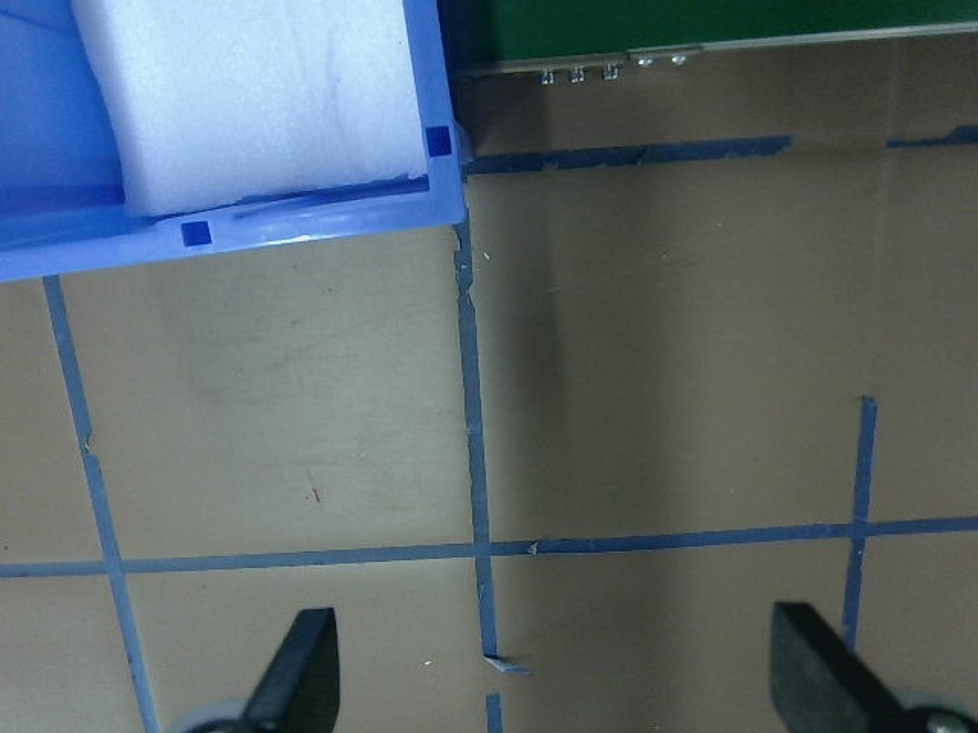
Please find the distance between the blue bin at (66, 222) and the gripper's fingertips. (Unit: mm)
Approximately 296mm
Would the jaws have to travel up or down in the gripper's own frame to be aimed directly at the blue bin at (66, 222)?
Up
